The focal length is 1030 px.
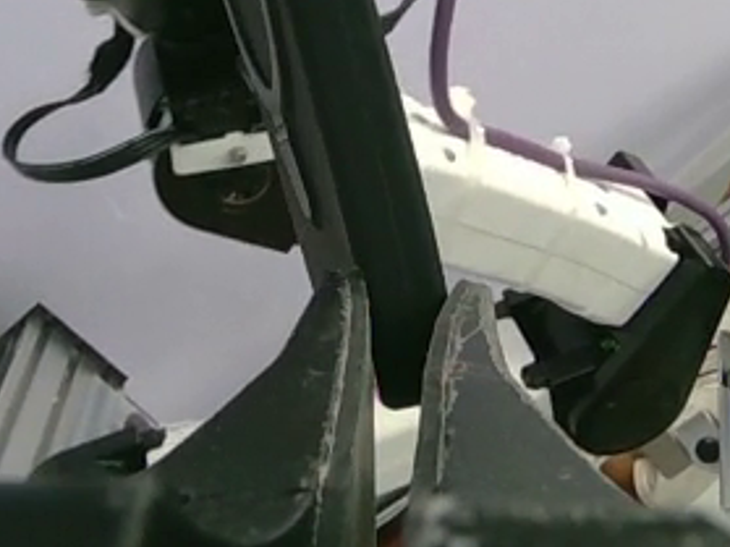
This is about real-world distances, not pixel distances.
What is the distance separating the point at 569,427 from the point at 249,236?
8.30 inches

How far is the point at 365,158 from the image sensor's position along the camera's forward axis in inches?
5.32

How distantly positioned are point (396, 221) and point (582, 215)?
0.995ft

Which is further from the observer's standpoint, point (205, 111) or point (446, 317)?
point (205, 111)

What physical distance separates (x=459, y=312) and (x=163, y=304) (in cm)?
72.5

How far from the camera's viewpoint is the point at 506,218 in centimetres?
41.5

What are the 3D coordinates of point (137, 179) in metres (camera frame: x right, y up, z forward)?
(-0.168, 0.071, 0.780)

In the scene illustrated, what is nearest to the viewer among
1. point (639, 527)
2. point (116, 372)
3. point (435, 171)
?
point (639, 527)

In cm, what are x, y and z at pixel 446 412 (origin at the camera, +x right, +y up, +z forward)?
(0.8, -1.3, 9.6)

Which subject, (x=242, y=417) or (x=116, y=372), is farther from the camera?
(x=116, y=372)

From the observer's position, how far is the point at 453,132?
0.408 metres

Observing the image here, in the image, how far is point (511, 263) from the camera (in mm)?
435

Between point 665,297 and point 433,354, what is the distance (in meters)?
0.375

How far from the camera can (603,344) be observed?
1.600 ft

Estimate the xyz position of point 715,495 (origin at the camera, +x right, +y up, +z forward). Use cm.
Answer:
(30.2, -19.1, 88.0)

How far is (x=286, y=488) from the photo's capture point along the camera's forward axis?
0.257ft

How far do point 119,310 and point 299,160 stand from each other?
70.0 cm

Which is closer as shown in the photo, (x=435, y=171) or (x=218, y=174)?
(x=218, y=174)

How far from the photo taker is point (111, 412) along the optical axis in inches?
31.96

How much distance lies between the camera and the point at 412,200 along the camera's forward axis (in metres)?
0.138

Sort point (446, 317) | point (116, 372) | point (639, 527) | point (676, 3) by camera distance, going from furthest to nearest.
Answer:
point (116, 372), point (676, 3), point (446, 317), point (639, 527)

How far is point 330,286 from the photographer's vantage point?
13.4 centimetres

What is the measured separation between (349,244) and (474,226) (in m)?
0.280
